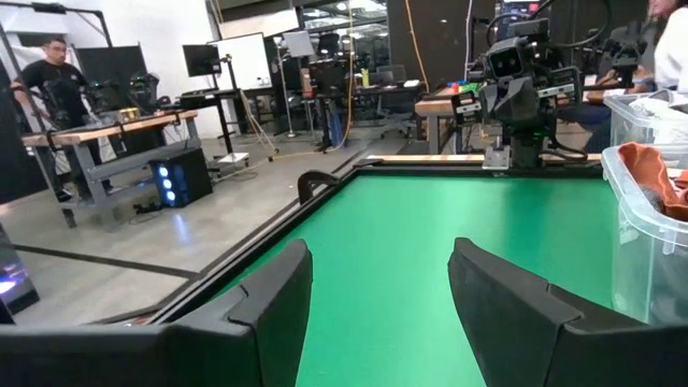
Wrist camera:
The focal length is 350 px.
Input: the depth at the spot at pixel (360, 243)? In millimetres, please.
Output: 516 millimetres.
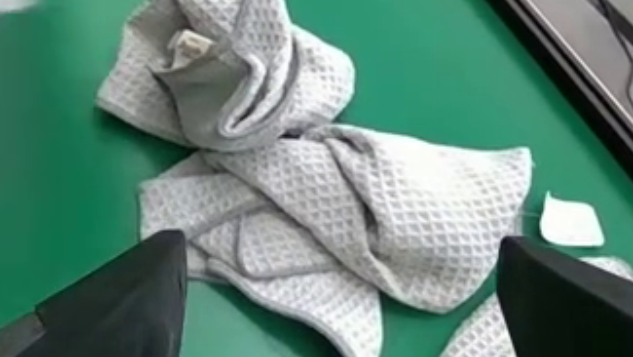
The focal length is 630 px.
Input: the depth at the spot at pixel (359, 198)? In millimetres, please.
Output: 375 millimetres.
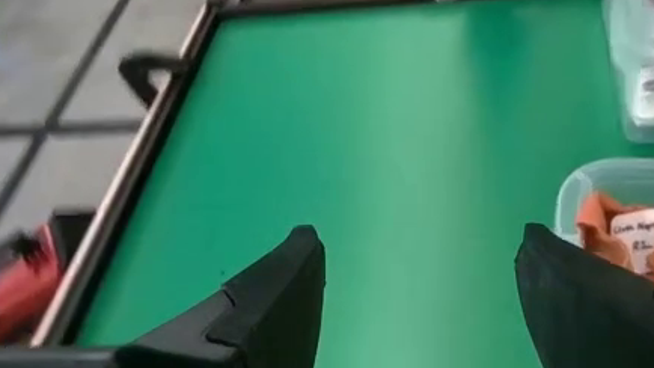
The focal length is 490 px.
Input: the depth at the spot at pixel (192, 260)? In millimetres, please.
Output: 485 millimetres.
